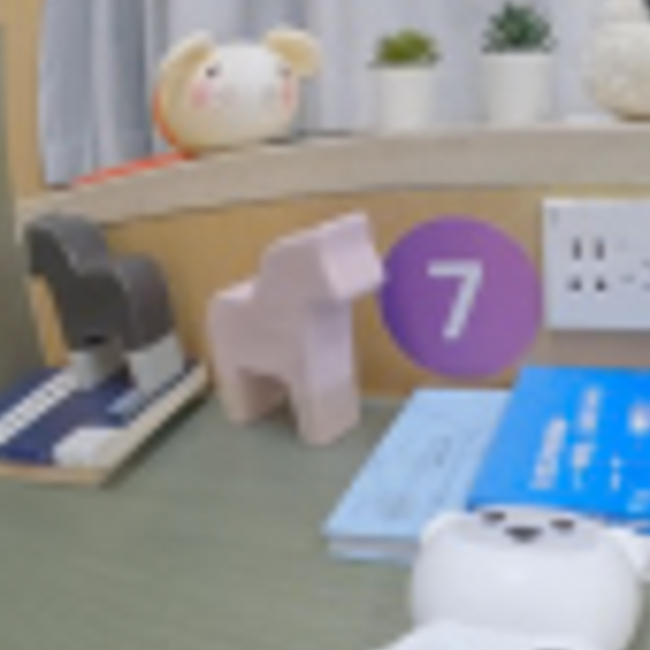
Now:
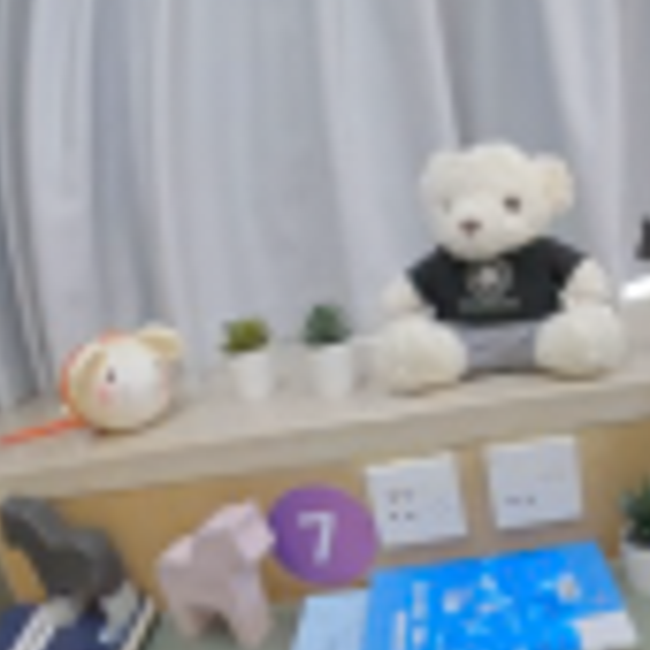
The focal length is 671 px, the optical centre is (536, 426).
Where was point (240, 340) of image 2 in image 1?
[398, 50]
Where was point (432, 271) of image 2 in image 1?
out of view
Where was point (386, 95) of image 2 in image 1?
out of view
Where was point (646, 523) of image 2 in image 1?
out of view
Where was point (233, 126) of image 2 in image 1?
out of view
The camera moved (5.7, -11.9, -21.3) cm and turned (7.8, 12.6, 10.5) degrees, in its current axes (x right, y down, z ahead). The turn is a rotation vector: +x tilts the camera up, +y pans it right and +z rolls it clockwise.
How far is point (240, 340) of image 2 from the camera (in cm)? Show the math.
Same point in image 1: (398, 50)
Lens distortion: too large to triangulate
Depth by eye ≈ 70.8 cm
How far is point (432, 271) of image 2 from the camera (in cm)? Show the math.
Same point in image 1: out of view, so can't triangulate
Depth by eye ≈ 68.3 cm
